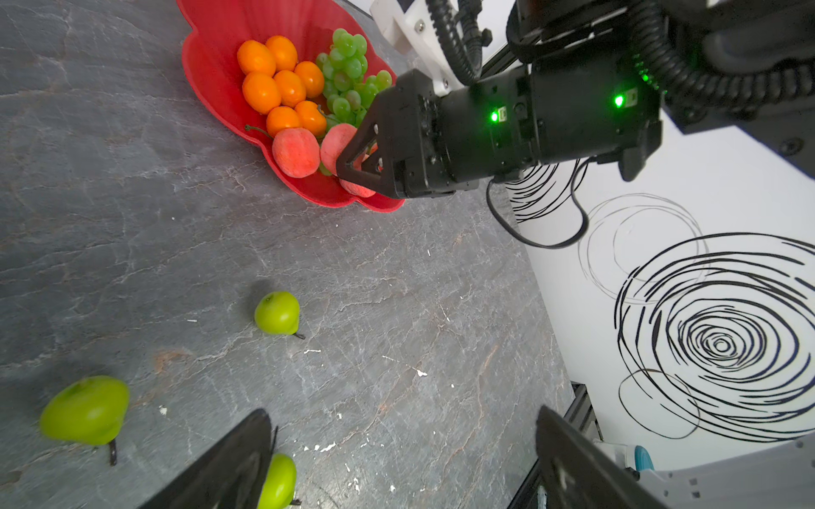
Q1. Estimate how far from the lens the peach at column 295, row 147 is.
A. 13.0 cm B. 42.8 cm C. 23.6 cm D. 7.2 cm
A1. C. 23.6 cm

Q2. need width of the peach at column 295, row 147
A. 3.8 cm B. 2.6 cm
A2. A. 3.8 cm

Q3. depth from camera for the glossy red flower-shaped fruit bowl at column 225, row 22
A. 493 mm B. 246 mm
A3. B. 246 mm

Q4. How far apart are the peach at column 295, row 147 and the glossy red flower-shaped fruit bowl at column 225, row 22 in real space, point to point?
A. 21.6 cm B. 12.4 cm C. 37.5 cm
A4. B. 12.4 cm

